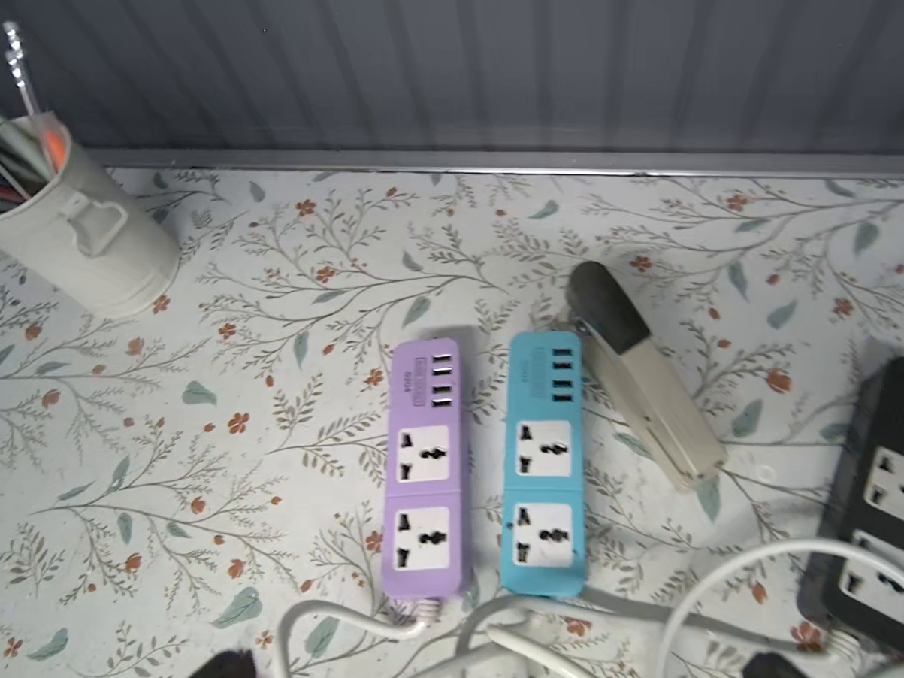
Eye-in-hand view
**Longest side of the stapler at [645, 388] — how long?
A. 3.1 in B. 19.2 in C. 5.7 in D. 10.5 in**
C

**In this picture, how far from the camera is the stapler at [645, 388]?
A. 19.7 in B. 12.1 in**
B

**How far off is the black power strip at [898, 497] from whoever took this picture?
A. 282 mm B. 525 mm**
A

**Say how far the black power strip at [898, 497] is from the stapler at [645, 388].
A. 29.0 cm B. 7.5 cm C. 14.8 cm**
C

